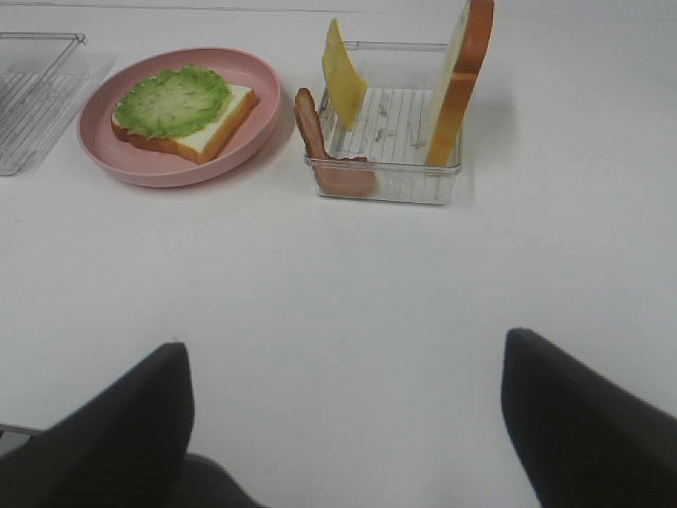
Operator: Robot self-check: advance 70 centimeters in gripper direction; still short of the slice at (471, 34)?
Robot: nope
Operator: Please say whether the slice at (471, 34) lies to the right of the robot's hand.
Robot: yep
